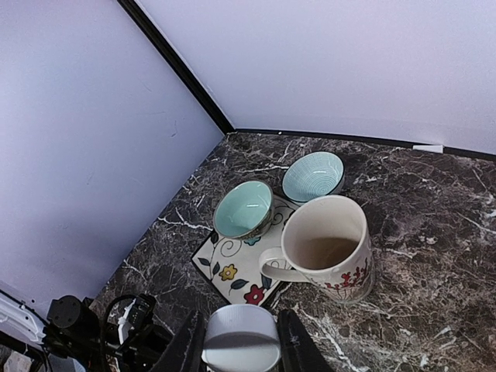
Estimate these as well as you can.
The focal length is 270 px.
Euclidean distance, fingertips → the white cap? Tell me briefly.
Close to 1.0 cm.
